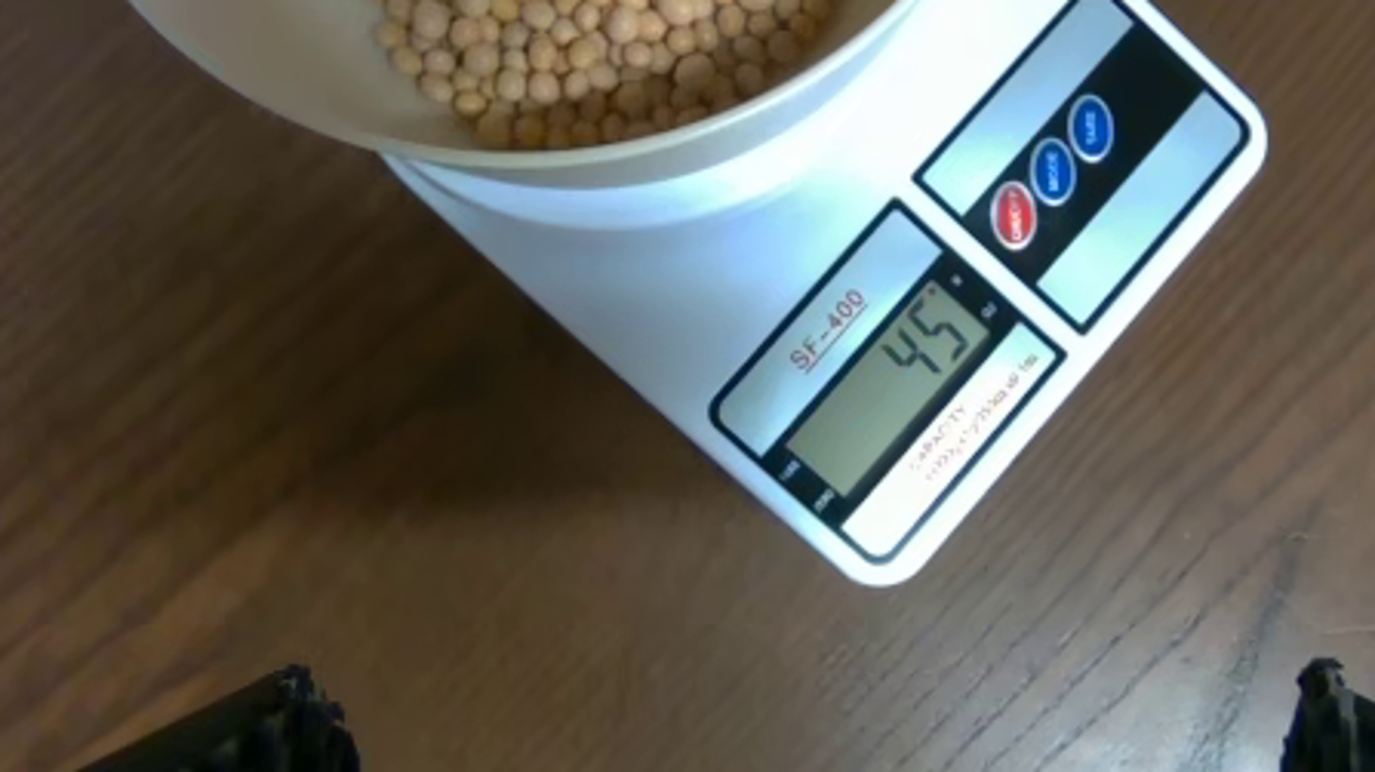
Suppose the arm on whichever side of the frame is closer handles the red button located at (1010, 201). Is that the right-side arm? yes
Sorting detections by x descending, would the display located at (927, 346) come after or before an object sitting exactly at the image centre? before
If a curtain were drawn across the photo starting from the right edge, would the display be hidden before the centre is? yes
